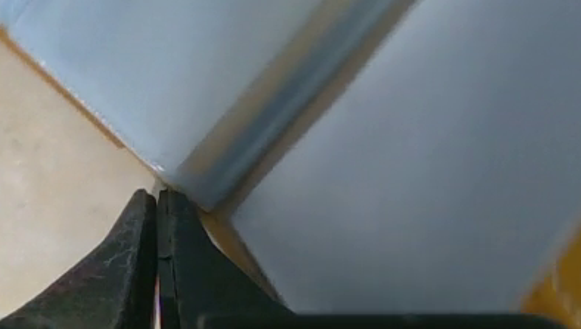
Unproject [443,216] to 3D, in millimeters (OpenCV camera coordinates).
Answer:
(29, 10, 134)

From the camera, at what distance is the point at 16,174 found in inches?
6.18

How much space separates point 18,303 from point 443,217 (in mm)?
110

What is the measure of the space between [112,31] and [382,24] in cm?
6.0

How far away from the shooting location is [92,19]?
14.1 cm

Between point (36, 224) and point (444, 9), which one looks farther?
point (36, 224)

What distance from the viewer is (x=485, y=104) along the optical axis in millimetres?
130

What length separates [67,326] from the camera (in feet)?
0.233

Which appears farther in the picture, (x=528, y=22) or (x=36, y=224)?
(x=36, y=224)

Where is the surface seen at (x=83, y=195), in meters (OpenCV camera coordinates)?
(-0.052, 0.008, 0.155)

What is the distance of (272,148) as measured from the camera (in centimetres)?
14.1

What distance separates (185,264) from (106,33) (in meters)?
0.068

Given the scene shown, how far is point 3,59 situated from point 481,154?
0.113 meters

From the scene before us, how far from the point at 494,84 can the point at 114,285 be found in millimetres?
82

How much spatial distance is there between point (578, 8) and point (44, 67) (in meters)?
0.114

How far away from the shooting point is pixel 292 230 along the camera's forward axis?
0.141 meters

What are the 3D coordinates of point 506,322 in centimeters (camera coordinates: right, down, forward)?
(1.1, 0.9, 3.8)

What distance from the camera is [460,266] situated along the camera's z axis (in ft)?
0.441

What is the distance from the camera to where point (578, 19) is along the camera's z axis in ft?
0.415

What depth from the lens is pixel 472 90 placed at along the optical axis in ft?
0.427
